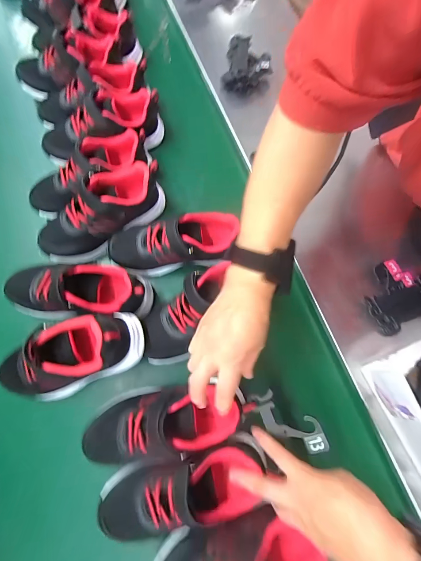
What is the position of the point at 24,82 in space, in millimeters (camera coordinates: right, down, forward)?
(-368, -393, 523)

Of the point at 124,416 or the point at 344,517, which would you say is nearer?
the point at 344,517

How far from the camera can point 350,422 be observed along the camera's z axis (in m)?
0.388

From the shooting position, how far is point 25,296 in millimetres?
386

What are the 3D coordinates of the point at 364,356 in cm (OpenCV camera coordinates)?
(23.0, 11.3, 39.5)

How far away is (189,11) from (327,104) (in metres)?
0.651

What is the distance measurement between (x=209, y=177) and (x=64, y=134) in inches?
10.59

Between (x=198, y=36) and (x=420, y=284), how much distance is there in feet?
2.214

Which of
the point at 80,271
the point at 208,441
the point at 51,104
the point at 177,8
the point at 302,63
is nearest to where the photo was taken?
the point at 302,63

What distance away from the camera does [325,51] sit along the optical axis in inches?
7.64

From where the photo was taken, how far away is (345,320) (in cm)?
39.8

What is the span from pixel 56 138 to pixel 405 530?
2.206ft

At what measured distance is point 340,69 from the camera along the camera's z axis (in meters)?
0.193

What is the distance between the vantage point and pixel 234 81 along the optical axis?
1.601ft

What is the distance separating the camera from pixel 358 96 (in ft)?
0.656

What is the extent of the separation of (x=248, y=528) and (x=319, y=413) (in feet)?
0.588

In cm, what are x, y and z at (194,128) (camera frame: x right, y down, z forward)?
(-3.2, -30.7, 53.2)

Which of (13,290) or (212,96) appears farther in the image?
(212,96)

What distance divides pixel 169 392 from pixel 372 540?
232 millimetres

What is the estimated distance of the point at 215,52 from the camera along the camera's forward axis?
0.596 metres

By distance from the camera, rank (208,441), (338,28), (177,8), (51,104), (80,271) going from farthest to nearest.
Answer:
(177,8), (51,104), (80,271), (208,441), (338,28)

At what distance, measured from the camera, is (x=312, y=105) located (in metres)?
0.214

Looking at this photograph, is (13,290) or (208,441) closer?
(208,441)
